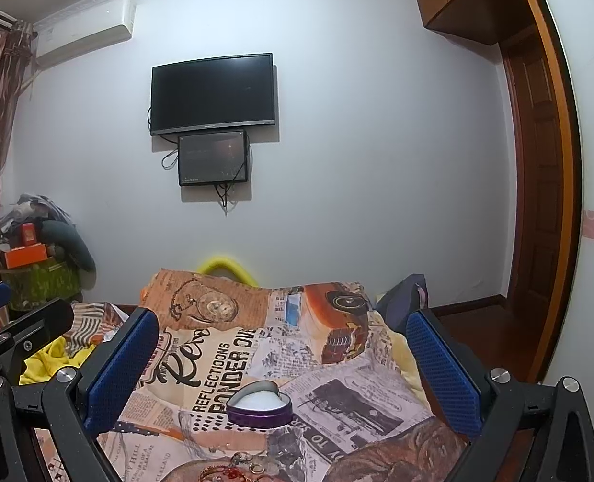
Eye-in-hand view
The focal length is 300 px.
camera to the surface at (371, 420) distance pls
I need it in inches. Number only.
14.8

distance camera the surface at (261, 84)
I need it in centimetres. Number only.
146.8

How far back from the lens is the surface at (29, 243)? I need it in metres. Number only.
1.147

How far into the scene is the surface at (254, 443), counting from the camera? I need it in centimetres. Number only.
34.2

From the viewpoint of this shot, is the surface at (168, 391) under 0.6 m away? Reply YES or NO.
YES.

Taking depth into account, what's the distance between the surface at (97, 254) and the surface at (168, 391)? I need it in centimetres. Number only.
159.9

